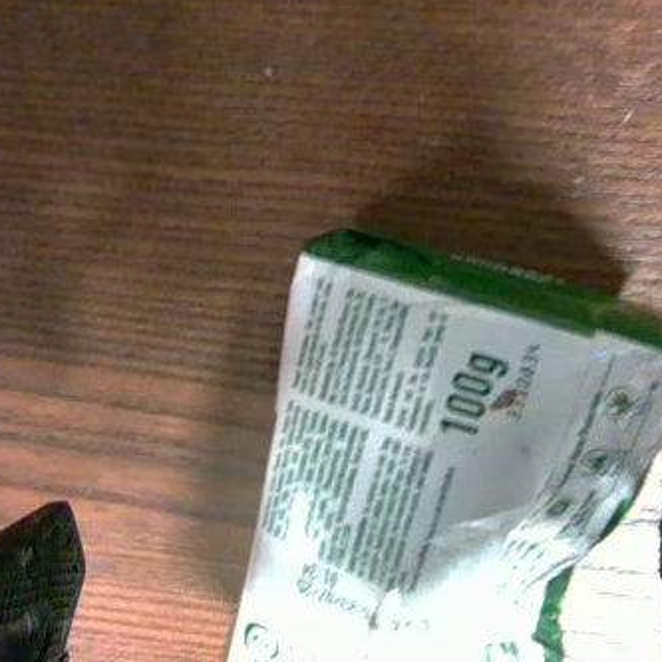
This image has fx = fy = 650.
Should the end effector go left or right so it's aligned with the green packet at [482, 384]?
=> right
